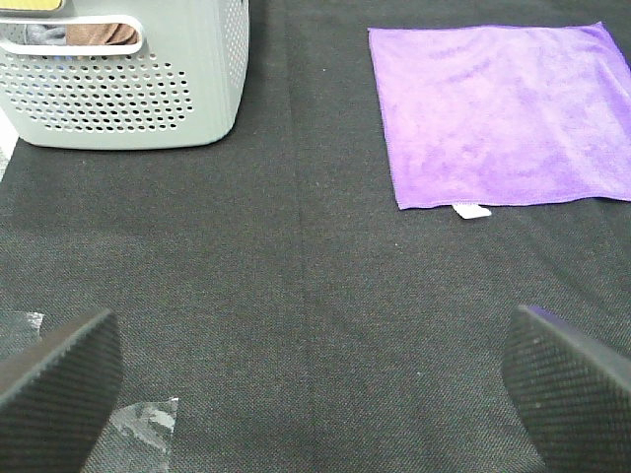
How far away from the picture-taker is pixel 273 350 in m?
0.32

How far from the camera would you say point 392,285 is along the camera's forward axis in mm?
347

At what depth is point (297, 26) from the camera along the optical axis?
22.51 inches

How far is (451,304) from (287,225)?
0.14 meters

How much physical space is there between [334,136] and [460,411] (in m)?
0.26

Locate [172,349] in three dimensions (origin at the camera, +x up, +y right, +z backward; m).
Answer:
(-0.086, -0.091, -0.314)

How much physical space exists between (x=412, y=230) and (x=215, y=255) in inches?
6.00

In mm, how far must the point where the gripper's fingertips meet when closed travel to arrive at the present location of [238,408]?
195

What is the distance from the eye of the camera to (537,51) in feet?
1.76

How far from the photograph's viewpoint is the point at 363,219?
386mm

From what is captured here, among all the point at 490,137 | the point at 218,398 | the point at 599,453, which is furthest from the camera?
the point at 490,137

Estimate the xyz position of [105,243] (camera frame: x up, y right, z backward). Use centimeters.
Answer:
(-2.2, -15.6, -36.7)

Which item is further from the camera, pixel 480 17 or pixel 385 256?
pixel 480 17

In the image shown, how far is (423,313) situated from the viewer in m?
0.33

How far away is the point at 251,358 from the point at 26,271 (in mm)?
178

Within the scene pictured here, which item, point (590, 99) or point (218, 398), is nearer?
point (218, 398)

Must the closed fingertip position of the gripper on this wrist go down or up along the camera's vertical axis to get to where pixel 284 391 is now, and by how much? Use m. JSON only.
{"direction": "down", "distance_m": 0.076}

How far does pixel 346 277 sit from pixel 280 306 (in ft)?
0.17

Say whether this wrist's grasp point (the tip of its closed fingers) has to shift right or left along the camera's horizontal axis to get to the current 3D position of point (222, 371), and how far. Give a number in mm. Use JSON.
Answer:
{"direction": "left", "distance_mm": 57}

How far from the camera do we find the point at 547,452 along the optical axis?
0.10 meters

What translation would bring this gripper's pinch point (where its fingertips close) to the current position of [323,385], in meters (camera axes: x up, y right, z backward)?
(-0.073, 0.006, -0.179)

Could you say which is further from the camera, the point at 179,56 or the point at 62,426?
the point at 179,56

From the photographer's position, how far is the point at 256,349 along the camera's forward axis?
0.32 meters

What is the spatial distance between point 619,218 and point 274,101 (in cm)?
31.7

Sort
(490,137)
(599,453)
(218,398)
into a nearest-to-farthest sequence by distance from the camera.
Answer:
1. (599,453)
2. (218,398)
3. (490,137)

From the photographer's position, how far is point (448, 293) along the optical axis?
1.128 feet

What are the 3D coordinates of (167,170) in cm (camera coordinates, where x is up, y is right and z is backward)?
(3.8, -12.6, -41.8)
